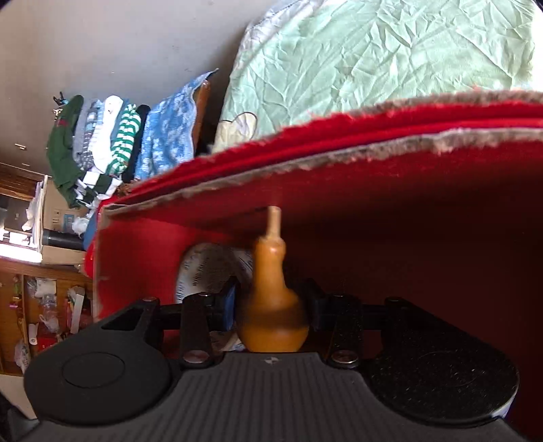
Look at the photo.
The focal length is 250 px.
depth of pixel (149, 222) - 0.179 m
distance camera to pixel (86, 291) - 1.954 m
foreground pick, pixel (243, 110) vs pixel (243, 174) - Pixel (243, 174)
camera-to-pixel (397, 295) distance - 0.144 m
